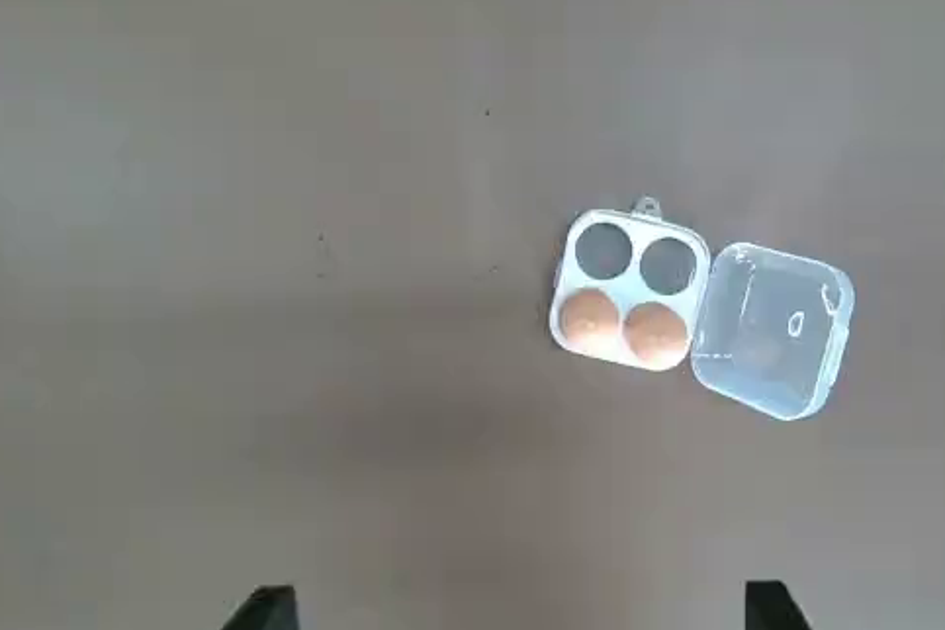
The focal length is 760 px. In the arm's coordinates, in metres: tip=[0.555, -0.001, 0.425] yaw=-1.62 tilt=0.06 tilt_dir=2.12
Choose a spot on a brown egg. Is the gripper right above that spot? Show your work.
Brown egg: pixel (656, 333)
Going straight down, the gripper lands at: (584, 321)
Offset right in the image: about 0.049 m
Offset up in the image: about -0.009 m
Image right, in the arm's axes = (cos(yaw), sin(yaw)) = (cos(-1.62), sin(-1.62)) = (-0.049, -0.999)
Image up, in the arm's axes = (-sin(yaw), cos(yaw)) = (0.999, -0.049)
Move = offset right * image right + offset up * image up = 0.049 * (-0.049, -0.999) + (-0.009) * (0.999, -0.049) = (-0.011, -0.049) m
Target = tip + move = (0.555, -0.001) + (-0.011, -0.049) = (0.544, -0.050) m
Distance to move = sqrt((-0.011)^2 + (-0.049)^2) = 0.050 m
Lined up (within 0.02 m)? 0.050 >= 0.02, so no
